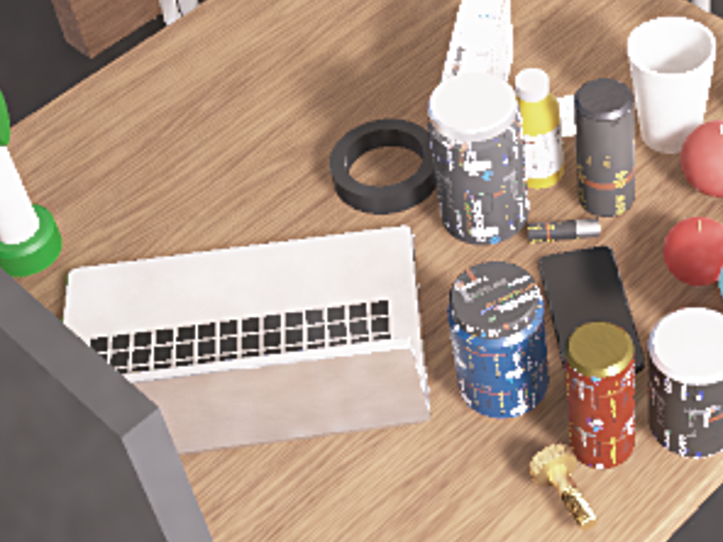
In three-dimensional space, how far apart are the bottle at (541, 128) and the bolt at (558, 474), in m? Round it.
0.3
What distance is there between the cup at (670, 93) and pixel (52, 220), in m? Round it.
0.6
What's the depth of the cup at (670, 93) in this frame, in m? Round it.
1.4
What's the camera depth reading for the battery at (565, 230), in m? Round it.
1.4
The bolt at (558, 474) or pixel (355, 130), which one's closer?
bolt at (558, 474)
